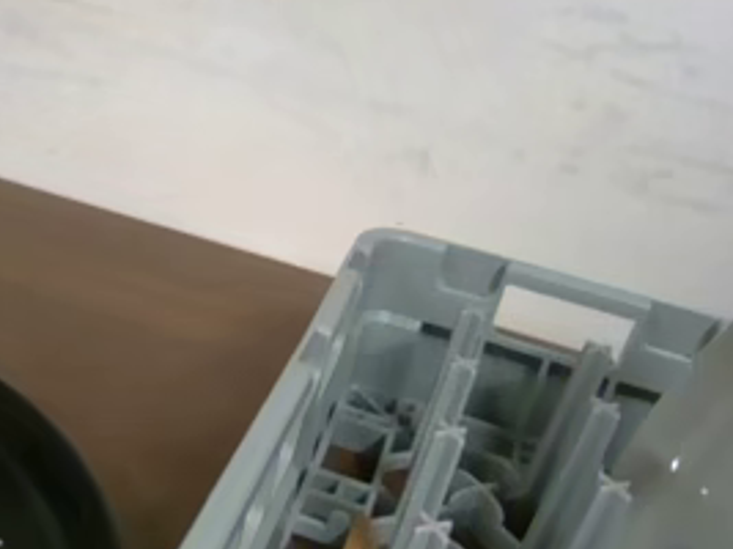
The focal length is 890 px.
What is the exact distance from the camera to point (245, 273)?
621 mm

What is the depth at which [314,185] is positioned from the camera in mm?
633

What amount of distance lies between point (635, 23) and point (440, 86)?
0.370 ft

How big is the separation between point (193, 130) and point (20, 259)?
0.521 feet

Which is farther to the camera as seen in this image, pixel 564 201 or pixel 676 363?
pixel 564 201

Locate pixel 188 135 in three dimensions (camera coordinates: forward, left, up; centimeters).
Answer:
(63.5, 12.9, 10.0)

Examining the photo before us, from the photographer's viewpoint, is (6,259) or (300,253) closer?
(6,259)

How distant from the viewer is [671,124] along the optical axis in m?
0.59

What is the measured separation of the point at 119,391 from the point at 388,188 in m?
0.26

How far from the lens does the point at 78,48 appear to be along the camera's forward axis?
0.63 m

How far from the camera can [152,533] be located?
0.36 metres

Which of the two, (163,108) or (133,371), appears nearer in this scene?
(133,371)

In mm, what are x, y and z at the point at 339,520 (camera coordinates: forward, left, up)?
(377, 12, -103)

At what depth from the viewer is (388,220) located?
2.080ft

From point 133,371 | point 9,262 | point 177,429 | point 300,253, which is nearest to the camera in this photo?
point 177,429

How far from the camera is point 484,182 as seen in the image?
614 mm

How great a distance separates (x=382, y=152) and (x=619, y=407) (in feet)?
0.81

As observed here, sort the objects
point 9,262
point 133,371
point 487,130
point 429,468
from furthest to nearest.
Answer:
point 487,130
point 9,262
point 133,371
point 429,468

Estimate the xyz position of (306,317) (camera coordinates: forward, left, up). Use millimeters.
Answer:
(582, 41, -27)

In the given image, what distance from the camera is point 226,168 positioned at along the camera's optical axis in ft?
2.10

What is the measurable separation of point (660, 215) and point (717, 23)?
0.11 metres

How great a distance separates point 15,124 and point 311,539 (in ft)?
1.44

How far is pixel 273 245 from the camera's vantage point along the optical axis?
65.4 cm
